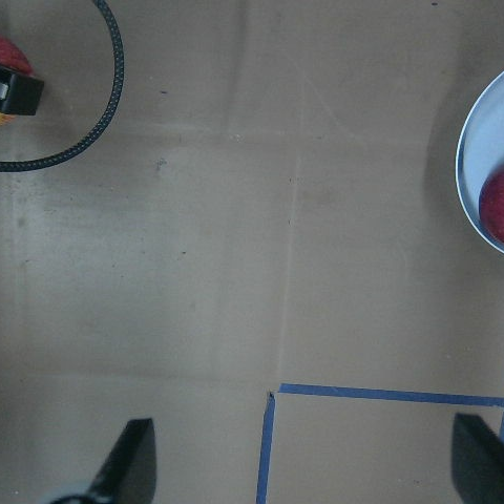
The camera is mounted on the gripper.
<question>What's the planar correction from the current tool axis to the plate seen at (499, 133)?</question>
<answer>191 millimeters right, 136 millimeters up</answer>
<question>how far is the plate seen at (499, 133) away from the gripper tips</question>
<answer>about 361 millimeters</answer>
